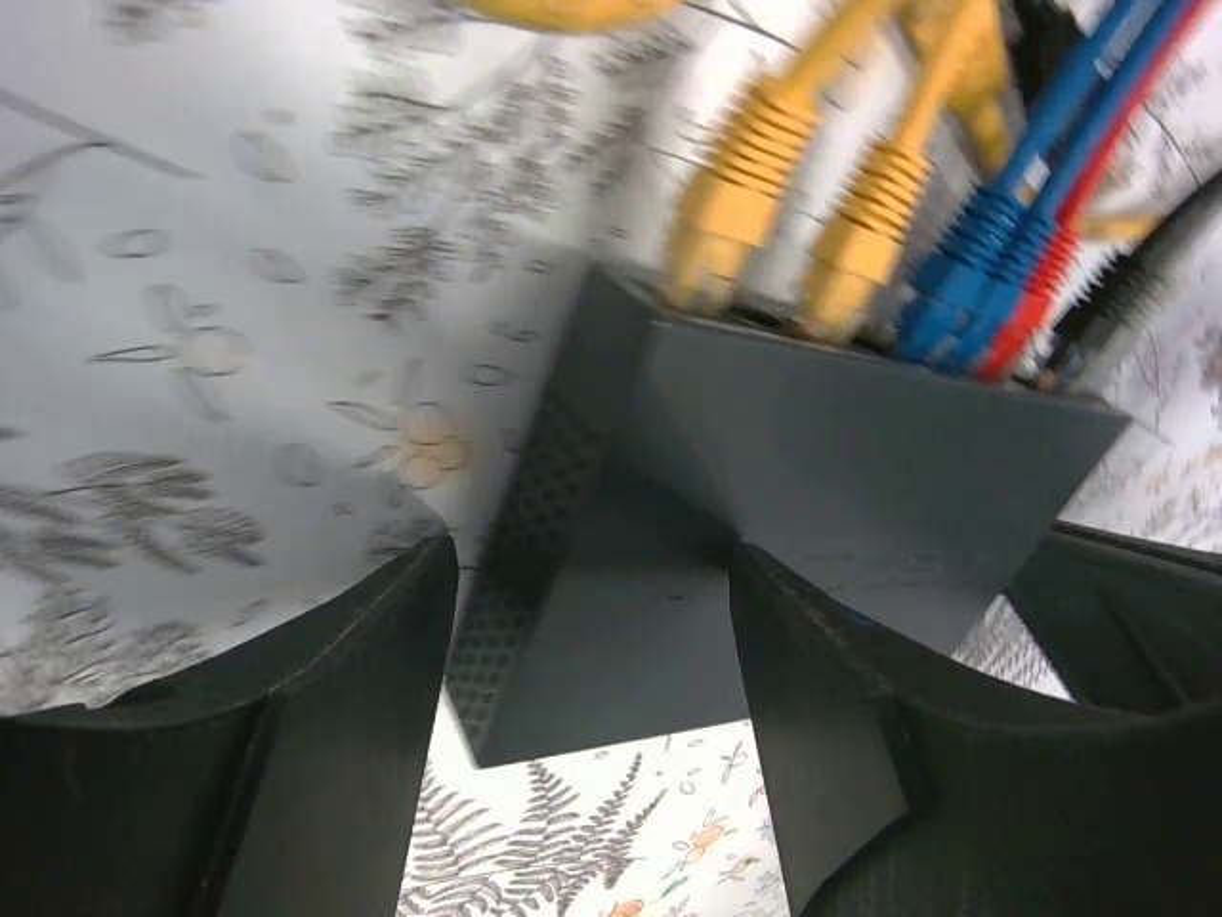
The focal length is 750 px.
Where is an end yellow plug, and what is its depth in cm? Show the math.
Location: (728, 211)
Opposite edges: (672, 301), (798, 98)
Size in pixels = sqrt((798 - 672)^2 + (301 - 98)^2) = 239 px
True size: about 3.5 cm
Distance from the camera = focal length * true size / size in pixels = 750 * 3.5 / 239 = 11.0 cm
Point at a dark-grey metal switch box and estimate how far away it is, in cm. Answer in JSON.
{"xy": [690, 438], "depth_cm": 12.7}
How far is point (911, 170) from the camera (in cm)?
12.5
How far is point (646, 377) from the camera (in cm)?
11.6
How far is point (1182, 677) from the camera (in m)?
0.205
